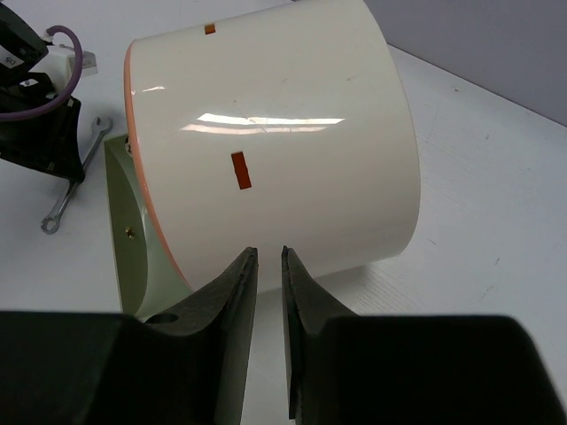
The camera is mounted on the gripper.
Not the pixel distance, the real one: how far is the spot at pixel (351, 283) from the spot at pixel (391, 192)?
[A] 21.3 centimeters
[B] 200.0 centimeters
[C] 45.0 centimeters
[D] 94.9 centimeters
A
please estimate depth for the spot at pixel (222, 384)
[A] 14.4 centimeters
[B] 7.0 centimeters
B
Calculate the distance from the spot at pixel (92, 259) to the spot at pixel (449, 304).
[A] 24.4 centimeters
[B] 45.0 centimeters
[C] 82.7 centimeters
B
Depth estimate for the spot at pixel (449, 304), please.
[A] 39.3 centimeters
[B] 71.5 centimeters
A
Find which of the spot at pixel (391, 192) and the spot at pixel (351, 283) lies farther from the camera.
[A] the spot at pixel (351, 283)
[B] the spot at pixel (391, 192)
A
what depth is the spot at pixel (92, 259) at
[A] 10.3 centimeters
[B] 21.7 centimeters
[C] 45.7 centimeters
C
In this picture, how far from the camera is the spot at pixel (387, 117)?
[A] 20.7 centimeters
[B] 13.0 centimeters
A
